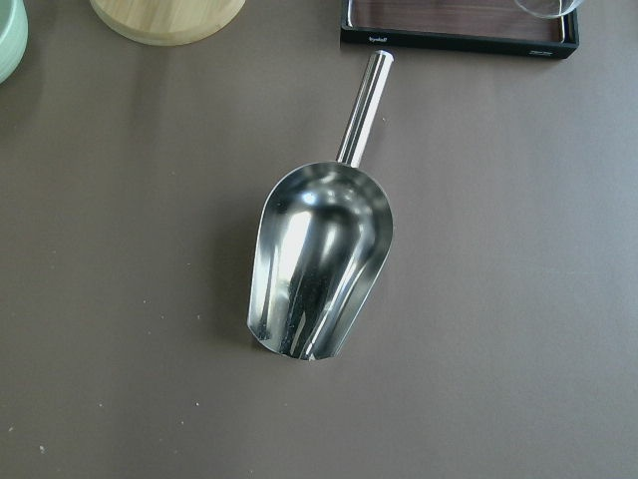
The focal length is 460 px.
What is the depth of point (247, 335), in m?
0.35
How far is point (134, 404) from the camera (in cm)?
33.7
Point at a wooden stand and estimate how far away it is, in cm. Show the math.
Position in the image: (152, 22)
Edge pixels: (105, 22), (228, 22)
Apparent span = 228 - 105 = 123 px
True span ≈ 10.8 cm
Distance = focal length · true span / apparent span = 460 · 10.8 / 123 = 40.4 cm
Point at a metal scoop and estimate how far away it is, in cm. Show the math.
Position in the image: (324, 239)
Edge pixels: (271, 191), (391, 214)
Apparent span = √((391 - 271)² + (214 - 191)²) = 122 px
True span ≈ 8.8 cm
Distance = focal length · true span / apparent span = 460 · 8.8 / 122 = 33.2 cm
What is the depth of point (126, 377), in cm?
34.2
